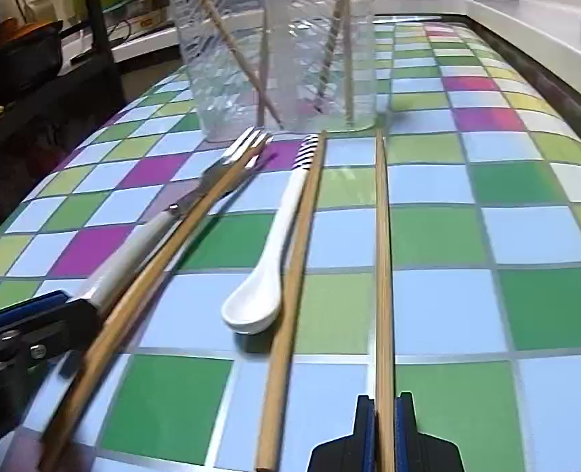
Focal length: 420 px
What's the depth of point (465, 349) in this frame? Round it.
Close to 0.13 meters.

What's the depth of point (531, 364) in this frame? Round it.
Close to 0.12 meters.

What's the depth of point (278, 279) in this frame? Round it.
Close to 0.17 meters.

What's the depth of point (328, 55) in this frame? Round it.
Close to 0.28 meters.

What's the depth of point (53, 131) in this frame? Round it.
Close to 0.95 meters.

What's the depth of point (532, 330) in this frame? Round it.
Close to 0.13 meters.

